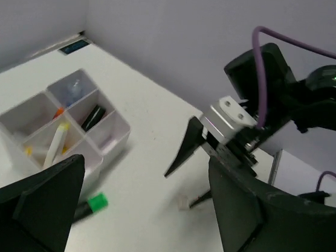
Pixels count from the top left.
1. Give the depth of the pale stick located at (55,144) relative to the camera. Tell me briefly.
39.7cm, roughly.
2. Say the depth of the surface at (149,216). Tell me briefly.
The camera is 45.4cm from the surface at (149,216).
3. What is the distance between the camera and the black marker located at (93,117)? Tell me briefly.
About 48.5cm.
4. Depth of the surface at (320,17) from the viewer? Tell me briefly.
Somewhere near 51.5cm.
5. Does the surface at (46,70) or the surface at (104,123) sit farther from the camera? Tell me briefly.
The surface at (46,70), I'd say.
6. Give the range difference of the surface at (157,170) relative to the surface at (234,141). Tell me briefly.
22.8cm more distance.
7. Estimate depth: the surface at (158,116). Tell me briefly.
That's 64.2cm.
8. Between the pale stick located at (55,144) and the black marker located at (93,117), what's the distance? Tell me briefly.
Roughly 10.8cm.
